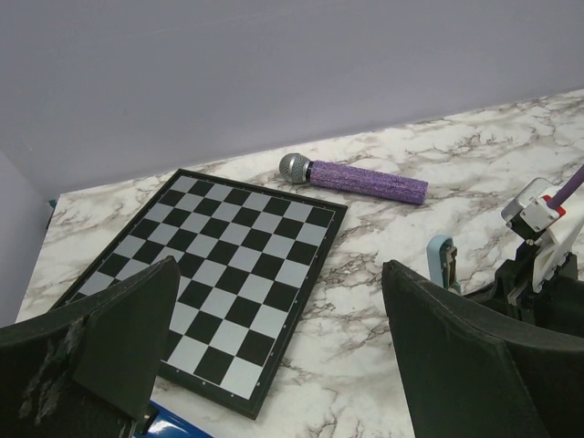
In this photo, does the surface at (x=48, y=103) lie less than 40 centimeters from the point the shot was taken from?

no

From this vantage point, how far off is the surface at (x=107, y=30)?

50.1 centimeters

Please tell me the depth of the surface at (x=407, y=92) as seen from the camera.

67.1 centimeters

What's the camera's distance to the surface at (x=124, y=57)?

53.1 centimeters

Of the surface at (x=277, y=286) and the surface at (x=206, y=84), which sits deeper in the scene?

the surface at (x=206, y=84)

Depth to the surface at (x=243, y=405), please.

36.9 centimeters

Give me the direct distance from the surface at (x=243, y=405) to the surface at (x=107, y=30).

52.6 centimeters

